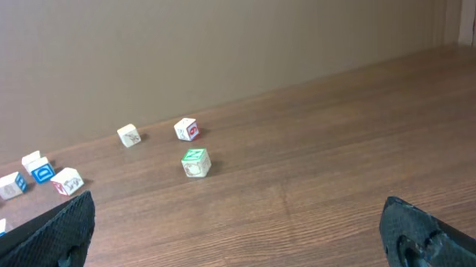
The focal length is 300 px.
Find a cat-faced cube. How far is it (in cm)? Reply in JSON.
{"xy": [67, 180], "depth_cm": 46.0}
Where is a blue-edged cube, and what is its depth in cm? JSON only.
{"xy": [42, 172], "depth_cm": 52.3}
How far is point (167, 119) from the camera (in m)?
0.637
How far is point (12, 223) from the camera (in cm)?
43.3
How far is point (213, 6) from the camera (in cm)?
56.0
